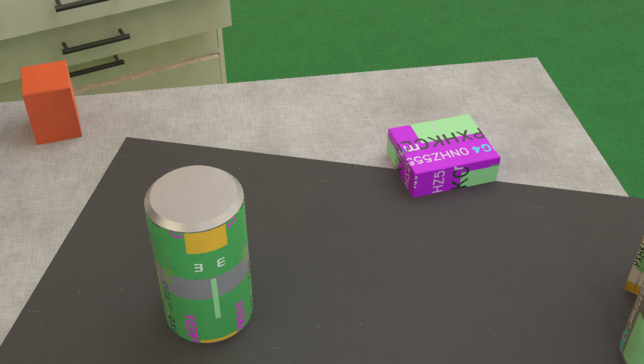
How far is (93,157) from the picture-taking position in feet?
2.486

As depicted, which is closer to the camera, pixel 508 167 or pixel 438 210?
pixel 438 210

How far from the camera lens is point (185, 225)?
0.513 m

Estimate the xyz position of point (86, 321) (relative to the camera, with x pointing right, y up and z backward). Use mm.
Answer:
(-178, -106, -608)

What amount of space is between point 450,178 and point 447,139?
0.040m

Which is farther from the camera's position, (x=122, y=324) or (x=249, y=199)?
(x=249, y=199)

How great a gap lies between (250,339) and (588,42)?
2017 mm

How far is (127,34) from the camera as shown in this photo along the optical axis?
1.571 m

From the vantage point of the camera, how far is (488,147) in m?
0.722

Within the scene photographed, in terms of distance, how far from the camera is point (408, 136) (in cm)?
73.3

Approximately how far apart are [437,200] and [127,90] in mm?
1241

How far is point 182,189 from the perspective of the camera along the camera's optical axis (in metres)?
0.538

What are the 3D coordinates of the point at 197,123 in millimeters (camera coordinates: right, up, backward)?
(-124, 58, -798)

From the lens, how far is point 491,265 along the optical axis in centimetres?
65.2

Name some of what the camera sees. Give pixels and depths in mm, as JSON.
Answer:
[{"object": "block", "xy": [50, 102], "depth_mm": 746}]

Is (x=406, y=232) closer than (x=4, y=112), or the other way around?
(x=406, y=232)

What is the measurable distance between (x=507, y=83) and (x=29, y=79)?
1.576ft

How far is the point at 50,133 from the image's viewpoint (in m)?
0.767
